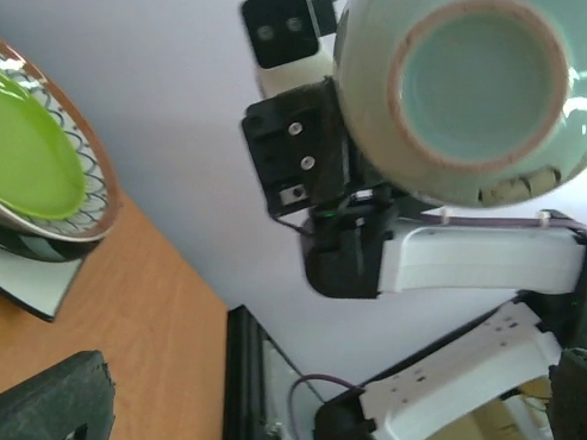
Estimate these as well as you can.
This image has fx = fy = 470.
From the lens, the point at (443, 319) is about 815 millimeters away.
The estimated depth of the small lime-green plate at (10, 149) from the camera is 383 millimeters.
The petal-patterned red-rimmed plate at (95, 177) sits 464 millimeters from the camera.
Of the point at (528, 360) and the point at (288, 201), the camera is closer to the point at (288, 201).
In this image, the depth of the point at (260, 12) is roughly 271 millimeters.
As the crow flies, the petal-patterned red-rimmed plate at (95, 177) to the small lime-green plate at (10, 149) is 89 millimeters.
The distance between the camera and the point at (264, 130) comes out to 271 millimeters.
